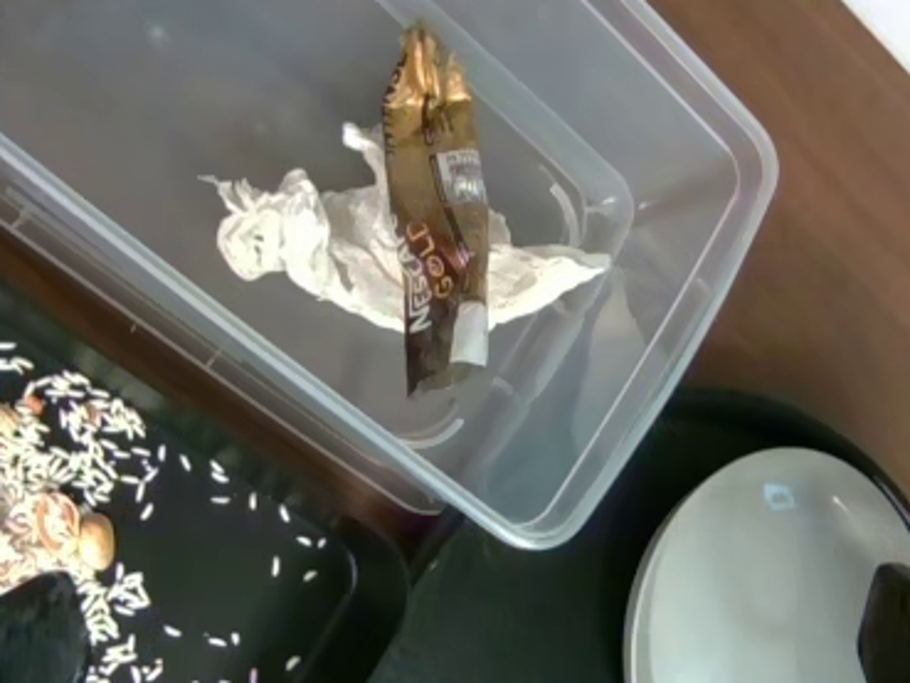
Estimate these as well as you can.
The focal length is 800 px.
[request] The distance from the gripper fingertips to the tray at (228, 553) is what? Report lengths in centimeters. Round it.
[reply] About 24 centimetres.
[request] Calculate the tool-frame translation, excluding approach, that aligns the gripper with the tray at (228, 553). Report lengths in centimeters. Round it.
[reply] 10 centimetres to the left; 14 centimetres down.
